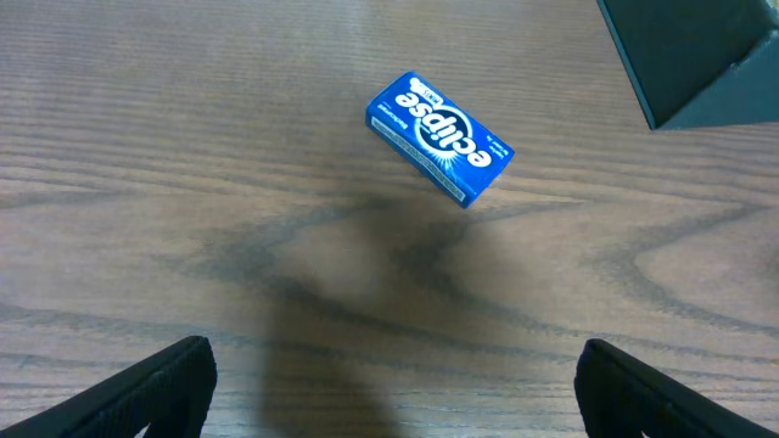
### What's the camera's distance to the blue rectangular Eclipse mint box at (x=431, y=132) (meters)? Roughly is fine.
0.21 m.

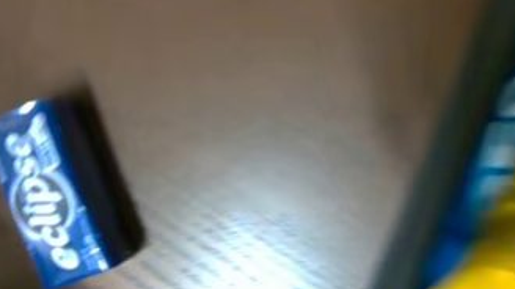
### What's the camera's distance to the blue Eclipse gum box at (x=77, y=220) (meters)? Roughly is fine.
0.21 m.

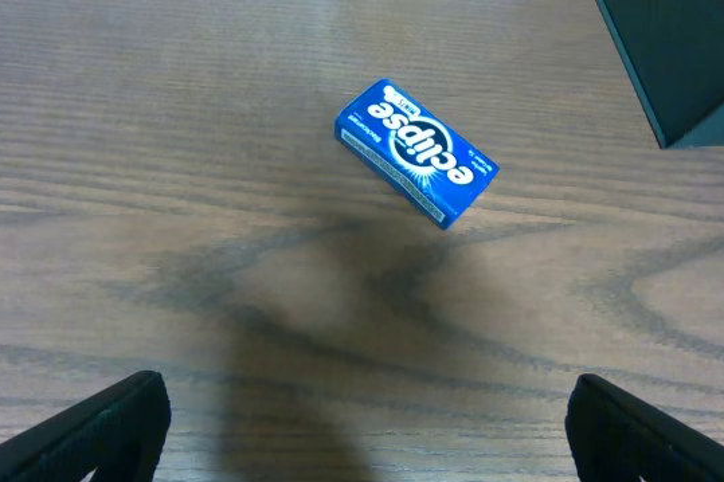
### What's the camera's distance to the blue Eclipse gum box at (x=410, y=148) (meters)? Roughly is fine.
0.21 m.

